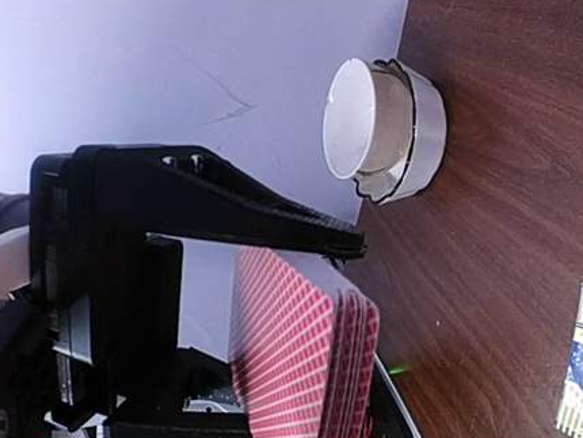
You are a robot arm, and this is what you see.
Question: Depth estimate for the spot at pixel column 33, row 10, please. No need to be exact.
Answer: ~42 cm.

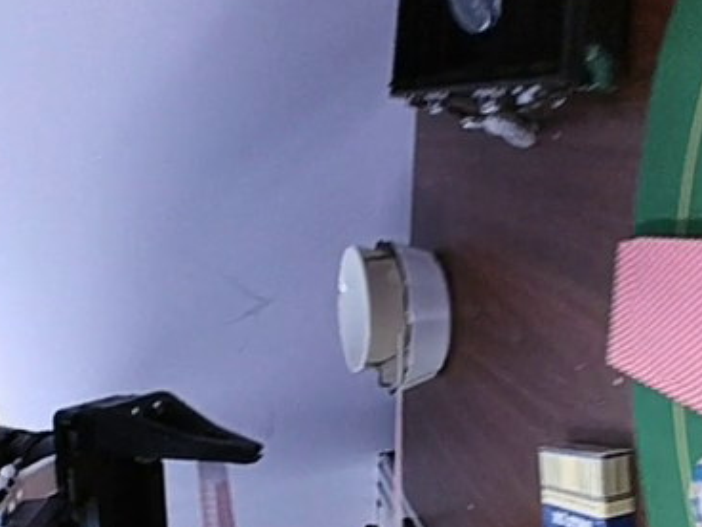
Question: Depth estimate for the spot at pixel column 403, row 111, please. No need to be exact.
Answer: ~69 cm.

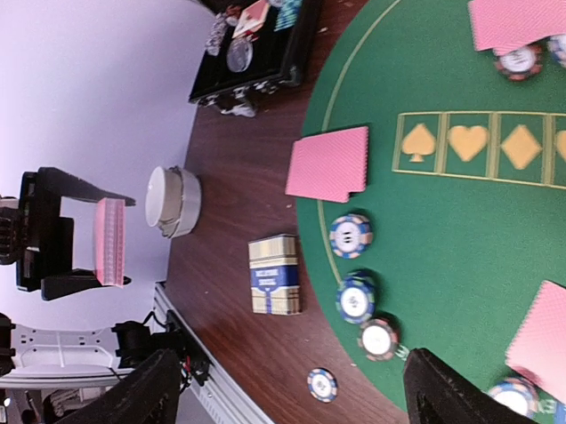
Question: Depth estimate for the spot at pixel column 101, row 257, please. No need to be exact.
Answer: ~19 cm.

